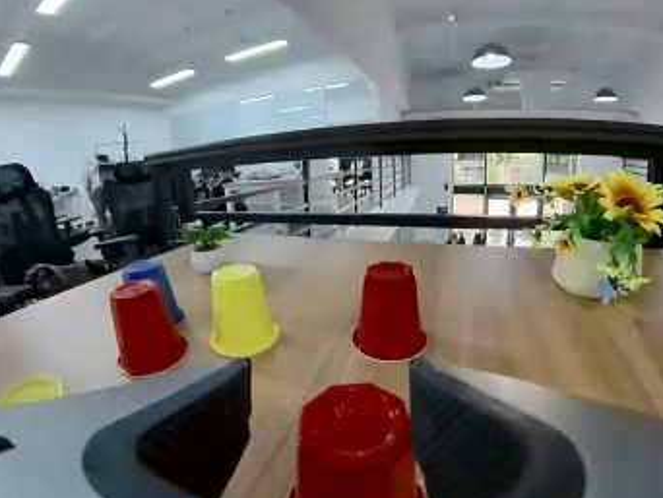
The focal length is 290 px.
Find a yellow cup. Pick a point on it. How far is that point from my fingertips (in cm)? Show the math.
Where the fingertips would meet: at (312, 359), depth ≈ 10.7 cm
Yellow cup: at (241, 312), depth ≈ 27.1 cm
Forward = object depth − fingertip depth = 27.1 − 10.7 = 16.4 cm
Right of the fingertips ≈ -7.9 cm
Down from the fingertips ≈ 3.5 cm
Straight-line distance = √(forward² + right² + down²) = √(16.4² + (-7.9)² + 3.5²) = 18.5 cm
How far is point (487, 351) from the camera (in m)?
0.25
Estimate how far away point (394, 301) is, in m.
0.25
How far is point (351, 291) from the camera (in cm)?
40.3
